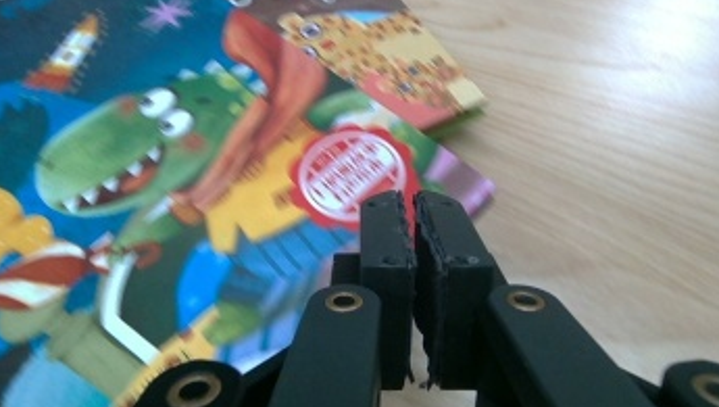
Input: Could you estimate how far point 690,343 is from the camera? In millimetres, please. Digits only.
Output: 127
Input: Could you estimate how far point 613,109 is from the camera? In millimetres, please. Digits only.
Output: 173
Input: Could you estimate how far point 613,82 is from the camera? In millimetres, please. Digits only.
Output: 180
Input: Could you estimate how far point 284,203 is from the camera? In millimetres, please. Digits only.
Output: 131
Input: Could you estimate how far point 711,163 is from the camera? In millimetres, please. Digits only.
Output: 156
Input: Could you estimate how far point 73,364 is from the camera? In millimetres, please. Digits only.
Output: 112
